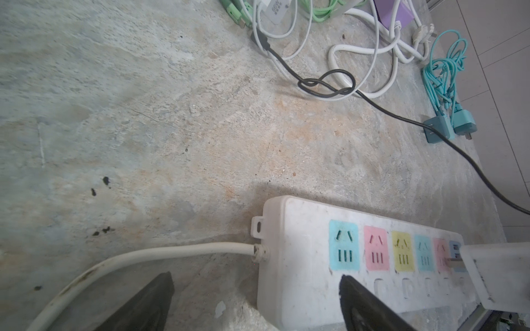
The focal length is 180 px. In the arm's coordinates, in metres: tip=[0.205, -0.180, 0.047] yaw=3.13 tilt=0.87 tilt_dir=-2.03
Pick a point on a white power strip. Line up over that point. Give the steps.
White power strip: at (304, 258)
Where the gripper would land: (226, 270)
Gap right in the picture ≈ 0.044 m
Gap up in the picture ≈ 0.008 m
Picture right, in the arm's axes = (cos(yaw), sin(yaw)) = (cos(3.13), sin(3.13)) = (-1.000, 0.012)
Picture up, in the arm's axes = (-sin(yaw), cos(yaw)) = (-0.012, -1.000)
Move = gap right · picture right + gap up · picture up = 0.044 · (-1.000, 0.012) + 0.008 · (-0.012, -1.000) = (-0.044, -0.007) m
Target = tip + move = (0.205, -0.180) + (-0.044, -0.007) = (0.161, -0.187) m
Length of the move = √((-0.044)² + (-0.007)²) = 0.045 m
Already lined up (within 0.02 m)? 0.045 ≥ 0.02, so no
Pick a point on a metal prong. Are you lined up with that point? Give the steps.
Metal prong: at (454, 261)
Where the gripper would land: (226, 270)
Gap right in the picture ≈ 0.276 m
Gap up in the picture ≈ -0.006 m (measured parallel to the ground, though from here the point appears above the landing spot)
Picture right, in the arm's axes = (cos(yaw), sin(yaw)) = (cos(3.13), sin(3.13)) = (-1.000, 0.012)
Picture up, in the arm's axes = (-sin(yaw), cos(yaw)) = (-0.012, -1.000)
Move = gap right · picture right + gap up · picture up = 0.276 · (-1.000, 0.012) + (-0.006) · (-0.012, -1.000) = (-0.276, 0.009) m
Target = tip + move = (0.205, -0.180) + (-0.276, 0.009) = (-0.071, -0.171) m
Length of the move = √((-0.276)² + 0.009²) = 0.276 m
Lined up (within 0.02 m)? 0.276 ≥ 0.02, so no
